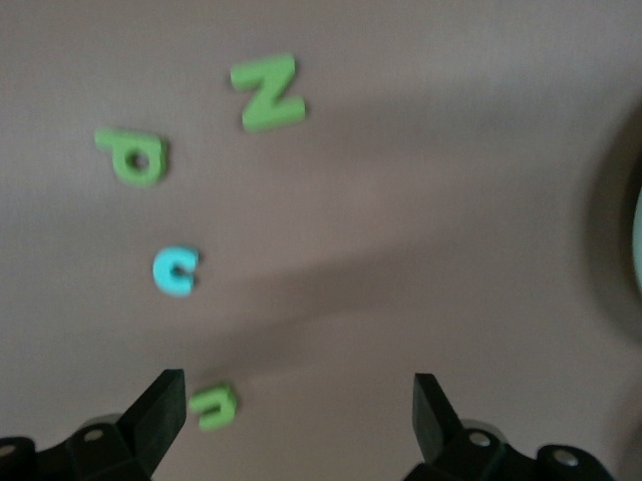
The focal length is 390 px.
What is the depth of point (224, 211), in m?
0.210
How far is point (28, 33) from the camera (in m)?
0.182
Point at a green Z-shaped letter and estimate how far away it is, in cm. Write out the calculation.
Pixel: (271, 74)
Edges: (260, 59), (276, 126)
Size in pixels = √((276 − 260)² + (126 − 59)²) = 69 px
Real size ≈ 3.3 cm
Distance from the camera = focal length × real size / size in pixels = 390 × 3.3 / 69 = 18.7 cm
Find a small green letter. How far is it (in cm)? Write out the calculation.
Pixel: (127, 145)
Edges: (125, 182), (133, 132)
Size in pixels = √((133 − 125)² + (182 − 132)²) = 51 px
Real size ≈ 2.5 cm
Distance from the camera = focal length × real size / size in pixels = 390 × 2.5 / 51 = 19.1 cm
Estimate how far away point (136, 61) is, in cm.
18.9
